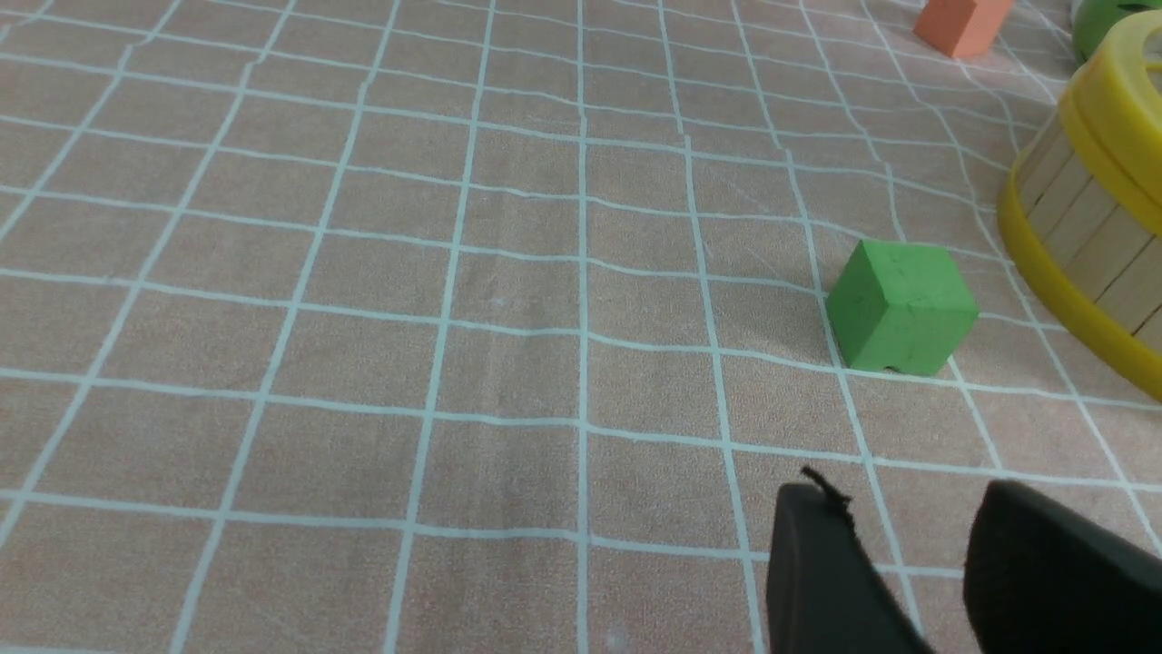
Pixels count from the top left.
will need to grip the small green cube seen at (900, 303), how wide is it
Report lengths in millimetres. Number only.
56
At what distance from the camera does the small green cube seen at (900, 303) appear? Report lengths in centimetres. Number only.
28.3
